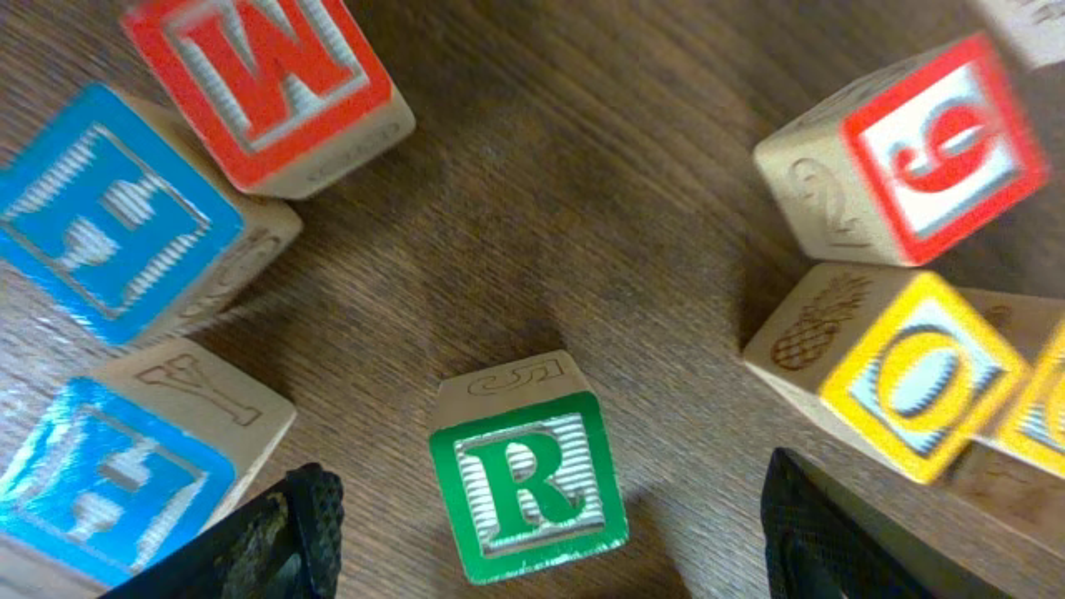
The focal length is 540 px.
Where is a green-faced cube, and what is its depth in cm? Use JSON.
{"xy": [520, 443], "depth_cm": 9.3}
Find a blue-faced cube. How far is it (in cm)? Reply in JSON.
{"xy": [153, 440], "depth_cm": 8.8}
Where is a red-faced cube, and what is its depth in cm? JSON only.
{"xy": [907, 160], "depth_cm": 9.3}
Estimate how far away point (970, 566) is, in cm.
14.1
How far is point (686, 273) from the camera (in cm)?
12.4
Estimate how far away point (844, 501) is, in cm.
7.5
